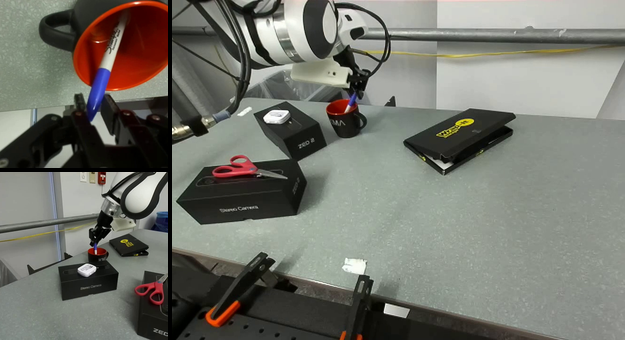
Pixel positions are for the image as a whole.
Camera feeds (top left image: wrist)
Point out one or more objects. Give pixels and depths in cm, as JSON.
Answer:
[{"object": "pen", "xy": [108, 62], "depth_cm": 16.2}, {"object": "black mug cup", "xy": [143, 46], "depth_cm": 18.3}]

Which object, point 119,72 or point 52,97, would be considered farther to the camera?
point 52,97

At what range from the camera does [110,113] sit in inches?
5.76

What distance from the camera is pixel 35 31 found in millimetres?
210

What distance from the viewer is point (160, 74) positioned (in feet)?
0.978

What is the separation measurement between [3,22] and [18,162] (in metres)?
0.172

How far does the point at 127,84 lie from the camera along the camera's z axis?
0.181 metres

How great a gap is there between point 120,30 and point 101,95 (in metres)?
0.065

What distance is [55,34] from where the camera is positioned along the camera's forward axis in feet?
0.473

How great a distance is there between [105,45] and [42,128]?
144 millimetres

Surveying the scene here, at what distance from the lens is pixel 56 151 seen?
11.9 centimetres

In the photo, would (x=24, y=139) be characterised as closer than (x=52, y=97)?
Yes

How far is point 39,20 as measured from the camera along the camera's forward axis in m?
0.201

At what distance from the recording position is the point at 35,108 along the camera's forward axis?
0.316 m

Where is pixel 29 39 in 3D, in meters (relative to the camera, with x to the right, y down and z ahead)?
(-0.070, -0.058, 0.215)

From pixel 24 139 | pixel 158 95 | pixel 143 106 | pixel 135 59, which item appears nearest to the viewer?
pixel 24 139

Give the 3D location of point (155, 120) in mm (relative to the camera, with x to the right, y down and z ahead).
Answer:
(48, 25, 124)

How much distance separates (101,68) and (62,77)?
12.2 centimetres
